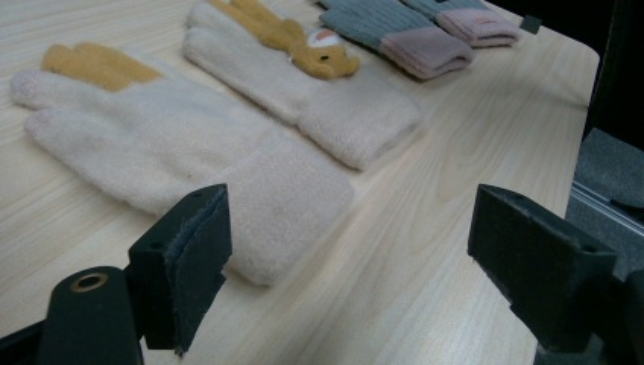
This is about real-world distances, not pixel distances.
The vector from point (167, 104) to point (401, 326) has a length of 6 inches.
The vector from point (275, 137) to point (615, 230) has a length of 52 inches.
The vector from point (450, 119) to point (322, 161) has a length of 5 inches.
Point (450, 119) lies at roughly 10 inches from the camera.
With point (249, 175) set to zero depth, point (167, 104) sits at 1 inch.
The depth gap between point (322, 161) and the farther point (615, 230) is 35 inches.
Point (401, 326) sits 6 inches from the camera.
